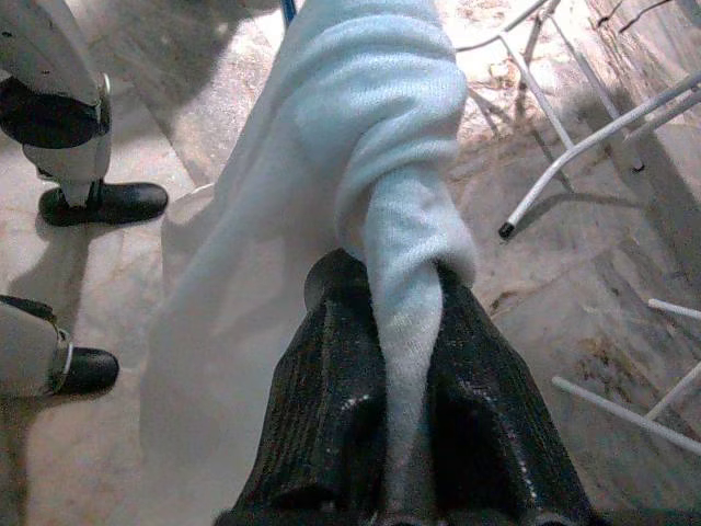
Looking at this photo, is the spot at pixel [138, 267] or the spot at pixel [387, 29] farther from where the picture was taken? the spot at pixel [138, 267]
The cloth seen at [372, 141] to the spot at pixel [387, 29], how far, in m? roughly 0.023 metres
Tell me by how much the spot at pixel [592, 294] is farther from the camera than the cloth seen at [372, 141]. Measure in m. roughly 0.990 metres
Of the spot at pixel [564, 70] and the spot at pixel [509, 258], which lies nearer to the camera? the spot at pixel [509, 258]
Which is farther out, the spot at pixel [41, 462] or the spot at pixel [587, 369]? the spot at pixel [587, 369]
